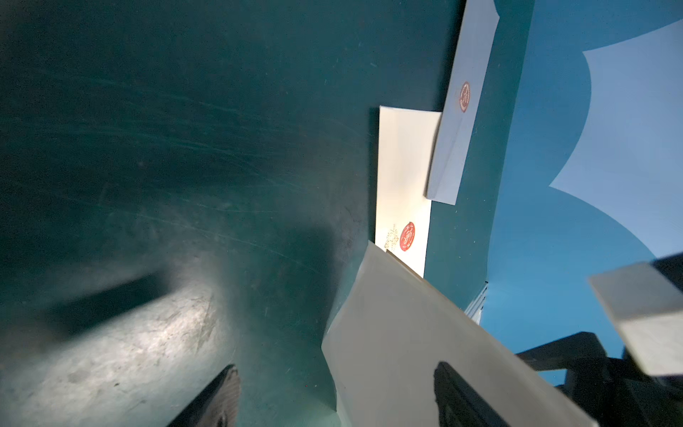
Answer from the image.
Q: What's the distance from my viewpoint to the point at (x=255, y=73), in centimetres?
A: Depth: 11.4 centimetres.
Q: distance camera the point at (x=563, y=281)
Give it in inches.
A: Roughly 20.5 inches.
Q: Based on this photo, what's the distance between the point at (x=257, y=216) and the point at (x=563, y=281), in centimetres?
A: It's about 67.3 centimetres.
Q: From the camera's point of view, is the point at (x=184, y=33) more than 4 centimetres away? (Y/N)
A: Y
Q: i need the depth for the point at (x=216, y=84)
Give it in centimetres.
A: That's 10.4 centimetres.
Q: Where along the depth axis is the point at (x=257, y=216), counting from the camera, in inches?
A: Roughly 5.2 inches from the viewpoint.
